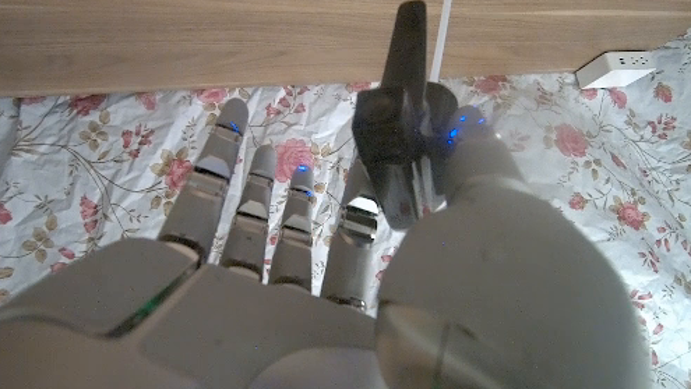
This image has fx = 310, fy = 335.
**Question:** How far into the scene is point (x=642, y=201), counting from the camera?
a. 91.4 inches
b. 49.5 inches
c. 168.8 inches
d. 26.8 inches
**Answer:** d. 26.8 inches

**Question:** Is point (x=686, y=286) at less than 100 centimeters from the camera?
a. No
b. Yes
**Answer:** b. Yes

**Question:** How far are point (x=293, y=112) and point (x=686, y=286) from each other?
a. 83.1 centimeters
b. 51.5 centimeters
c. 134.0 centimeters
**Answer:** a. 83.1 centimeters

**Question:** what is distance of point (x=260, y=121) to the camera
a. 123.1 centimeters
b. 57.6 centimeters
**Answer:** b. 57.6 centimeters

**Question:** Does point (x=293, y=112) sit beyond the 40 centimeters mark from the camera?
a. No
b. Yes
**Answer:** b. Yes

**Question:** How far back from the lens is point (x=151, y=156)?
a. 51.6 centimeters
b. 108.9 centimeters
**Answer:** a. 51.6 centimeters

